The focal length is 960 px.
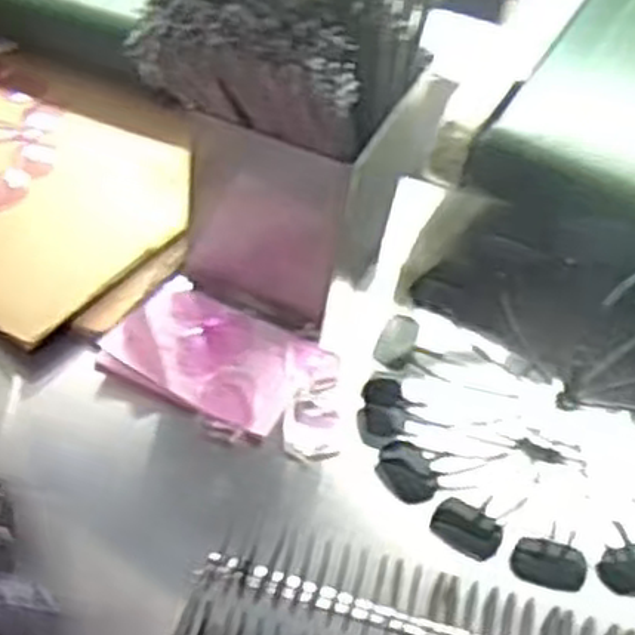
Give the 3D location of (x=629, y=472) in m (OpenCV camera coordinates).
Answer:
(0.254, 0.134, 0.853)

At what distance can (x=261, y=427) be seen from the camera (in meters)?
0.841

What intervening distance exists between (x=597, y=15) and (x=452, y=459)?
1.565 ft

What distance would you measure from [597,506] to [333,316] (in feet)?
0.944

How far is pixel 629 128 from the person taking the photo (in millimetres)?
967

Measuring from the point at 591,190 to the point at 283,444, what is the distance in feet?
1.180

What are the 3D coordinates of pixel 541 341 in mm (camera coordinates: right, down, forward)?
(195, 26, 925)

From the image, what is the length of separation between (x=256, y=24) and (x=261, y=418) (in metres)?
0.328

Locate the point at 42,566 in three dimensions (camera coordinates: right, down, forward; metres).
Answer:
(-0.260, 0.236, 0.870)

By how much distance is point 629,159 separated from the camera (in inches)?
37.42

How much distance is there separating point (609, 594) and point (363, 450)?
22.1 cm

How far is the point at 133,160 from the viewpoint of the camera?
1.069 metres

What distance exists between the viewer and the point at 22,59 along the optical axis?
1.148 metres

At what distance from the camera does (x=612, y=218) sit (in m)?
0.933

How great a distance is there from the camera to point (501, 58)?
3.325 feet

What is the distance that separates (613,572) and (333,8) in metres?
0.478

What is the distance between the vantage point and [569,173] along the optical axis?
95.0 centimetres

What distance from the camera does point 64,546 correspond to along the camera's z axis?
879 millimetres
